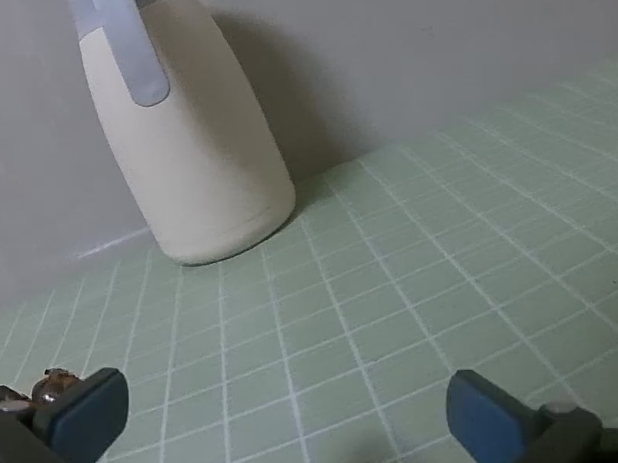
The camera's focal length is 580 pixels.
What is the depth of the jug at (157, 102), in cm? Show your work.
Actual span ≈ 12.0 cm
Endpoints: (102, 128), (240, 65)
Apparent span = √((240 − 102)² + (128 − 65)²) = 152 px
Distance from the camera = focal length × actual span ÷ apparent span = 580 × 12.0 ÷ 152 = 45.8 cm
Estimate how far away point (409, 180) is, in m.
0.462
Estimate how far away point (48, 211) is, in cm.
56.8
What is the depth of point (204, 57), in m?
0.414
